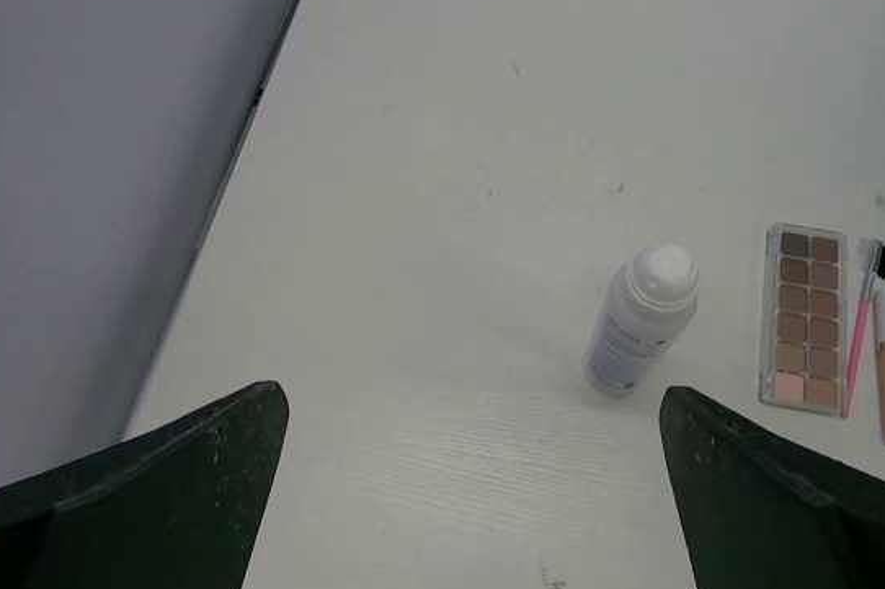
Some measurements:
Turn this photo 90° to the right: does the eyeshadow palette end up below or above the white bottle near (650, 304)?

below

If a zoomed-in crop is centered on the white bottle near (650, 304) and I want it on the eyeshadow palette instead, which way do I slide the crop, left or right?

right

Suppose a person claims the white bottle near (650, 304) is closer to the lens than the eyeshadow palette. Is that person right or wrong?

right

